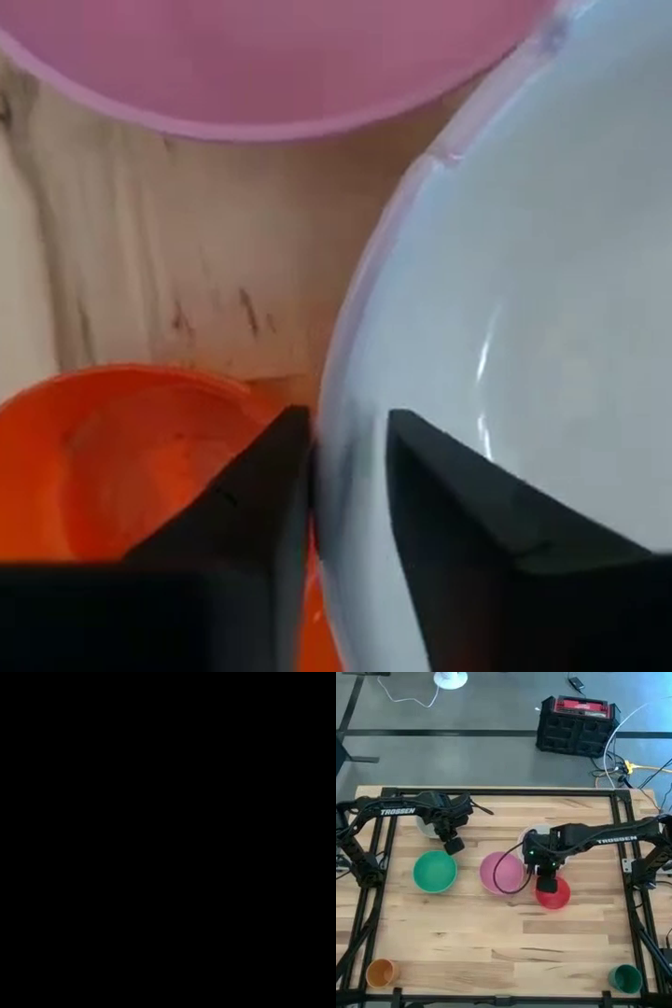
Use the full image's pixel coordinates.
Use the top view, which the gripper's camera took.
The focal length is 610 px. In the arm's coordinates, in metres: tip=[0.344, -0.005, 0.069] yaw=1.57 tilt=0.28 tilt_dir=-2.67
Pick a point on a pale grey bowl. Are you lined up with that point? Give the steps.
Pale grey bowl: at (629, 281)
Spot straight below the gripper: (346, 437)
Error right in the picture ≈ 0.061 m
Error up in the picture ≈ 0.028 m
Picture right, in the arm's axes = (cos(yaw), sin(yaw)) = (cos(1.57), sin(1.57)) = (0.001, 1.000)
Picture up, in the arm's axes = (-sin(yaw), cos(yaw)) = (-1.000, 0.001)
Move = error right × picture right + error up × picture up = 0.061 × (0.001, 1.000) + 0.028 × (-1.000, 0.001) = (-0.028, 0.061) m
Target = tip + move = (0.344, -0.005) + (-0.028, 0.061) = (0.316, 0.056) m
Length of the move = √((-0.028)² + 0.061²) = 0.067 m
Lined up (within 0.02 m)? 0.067 ≥ 0.02, so no
